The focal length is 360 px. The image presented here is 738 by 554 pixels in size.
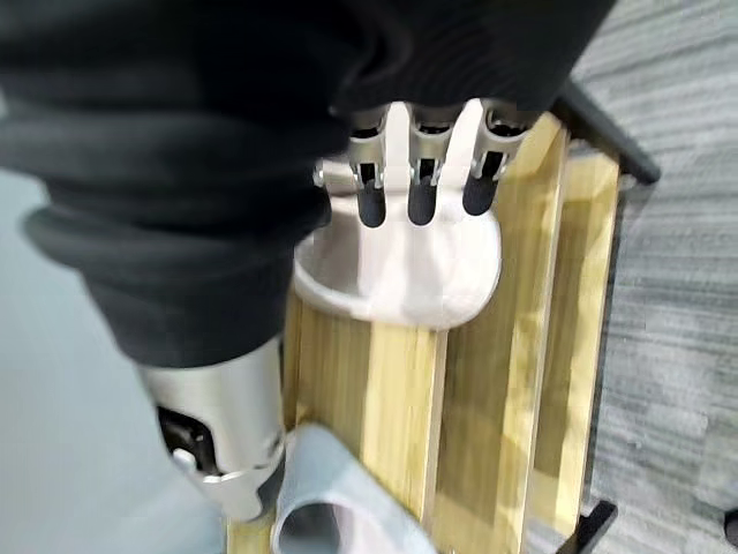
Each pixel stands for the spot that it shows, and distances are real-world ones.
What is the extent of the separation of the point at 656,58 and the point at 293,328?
643 mm

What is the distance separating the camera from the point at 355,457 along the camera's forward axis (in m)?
0.35

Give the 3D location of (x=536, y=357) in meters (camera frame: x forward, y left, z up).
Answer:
(0.391, -0.197, -0.067)

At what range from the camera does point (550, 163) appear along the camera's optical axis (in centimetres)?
37.7

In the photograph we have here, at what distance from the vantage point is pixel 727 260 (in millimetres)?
468

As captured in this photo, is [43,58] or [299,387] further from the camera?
[299,387]

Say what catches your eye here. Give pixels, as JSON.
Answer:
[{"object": "beige-pink slipper", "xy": [404, 271]}]

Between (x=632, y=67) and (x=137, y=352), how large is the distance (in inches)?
29.56

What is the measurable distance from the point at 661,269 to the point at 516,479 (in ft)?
1.23

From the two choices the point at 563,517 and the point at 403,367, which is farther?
the point at 563,517

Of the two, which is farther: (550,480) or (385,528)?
(550,480)

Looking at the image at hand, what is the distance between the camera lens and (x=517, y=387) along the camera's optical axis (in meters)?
0.40

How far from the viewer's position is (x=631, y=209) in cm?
55.0

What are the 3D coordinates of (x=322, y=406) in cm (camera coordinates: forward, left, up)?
(39.9, 3.4, -12.3)

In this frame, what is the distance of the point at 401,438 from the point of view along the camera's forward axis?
1.004 ft

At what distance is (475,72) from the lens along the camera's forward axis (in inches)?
2.40

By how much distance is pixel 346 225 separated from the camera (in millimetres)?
309

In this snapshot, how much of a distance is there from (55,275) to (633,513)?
0.79 m
